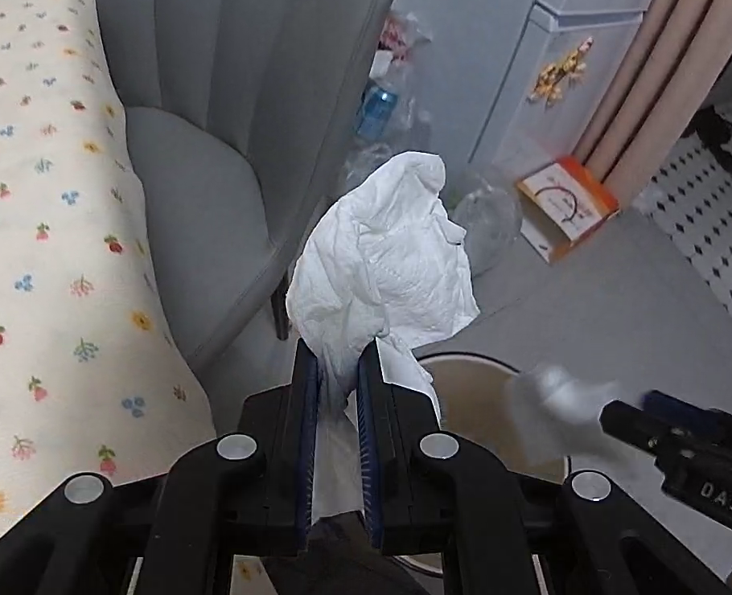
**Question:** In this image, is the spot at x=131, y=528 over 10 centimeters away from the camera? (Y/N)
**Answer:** N

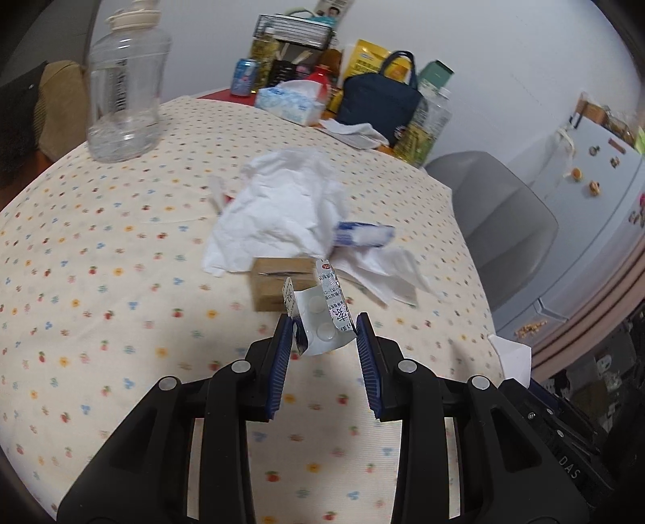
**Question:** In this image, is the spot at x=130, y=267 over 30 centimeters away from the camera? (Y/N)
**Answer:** N

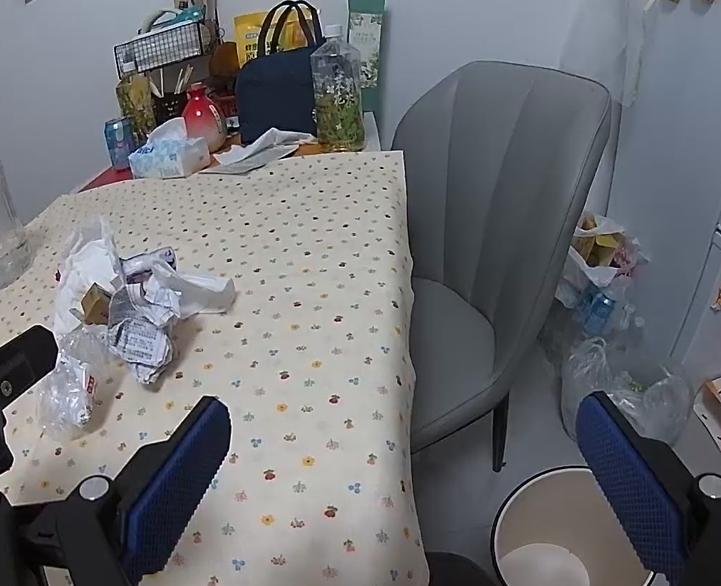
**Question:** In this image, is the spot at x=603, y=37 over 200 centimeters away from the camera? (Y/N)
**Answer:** N

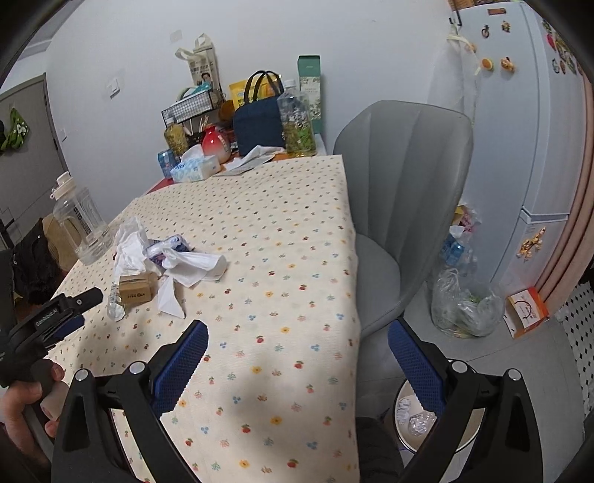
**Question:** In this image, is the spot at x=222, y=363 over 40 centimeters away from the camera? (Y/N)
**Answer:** N

